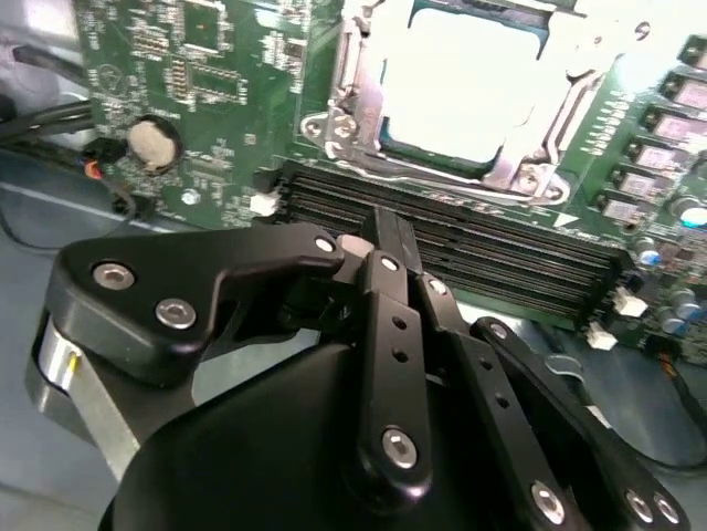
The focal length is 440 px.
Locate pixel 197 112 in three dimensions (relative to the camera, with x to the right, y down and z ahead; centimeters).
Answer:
(-6.2, -6.0, 17.4)

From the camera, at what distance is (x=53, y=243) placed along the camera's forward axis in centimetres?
18.8

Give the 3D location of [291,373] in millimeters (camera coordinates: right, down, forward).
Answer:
(-11, 19, 77)

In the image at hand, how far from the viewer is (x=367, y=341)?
82 mm

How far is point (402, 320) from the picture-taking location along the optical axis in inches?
3.66

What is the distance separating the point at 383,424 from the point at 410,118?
0.114 m

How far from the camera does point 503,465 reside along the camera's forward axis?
6.8cm

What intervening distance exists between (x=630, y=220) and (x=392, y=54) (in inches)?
4.17

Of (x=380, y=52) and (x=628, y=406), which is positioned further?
(x=628, y=406)

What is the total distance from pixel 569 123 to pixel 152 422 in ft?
0.481

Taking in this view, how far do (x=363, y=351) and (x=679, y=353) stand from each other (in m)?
0.184

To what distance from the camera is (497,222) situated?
174 millimetres

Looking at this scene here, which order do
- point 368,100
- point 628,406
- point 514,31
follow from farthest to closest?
point 628,406 → point 368,100 → point 514,31

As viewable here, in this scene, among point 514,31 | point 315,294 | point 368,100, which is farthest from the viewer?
point 368,100

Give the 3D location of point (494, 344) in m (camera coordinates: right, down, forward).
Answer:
(0.036, 0.021, 0.111)

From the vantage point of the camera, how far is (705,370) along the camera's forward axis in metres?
0.196

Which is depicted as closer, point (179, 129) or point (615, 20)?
point (615, 20)

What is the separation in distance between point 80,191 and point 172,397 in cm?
18.8

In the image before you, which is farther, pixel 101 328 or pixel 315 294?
pixel 315 294

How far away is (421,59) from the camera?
139 mm

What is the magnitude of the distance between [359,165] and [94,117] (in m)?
0.117

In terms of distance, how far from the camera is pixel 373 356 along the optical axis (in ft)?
0.254

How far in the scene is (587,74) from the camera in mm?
134
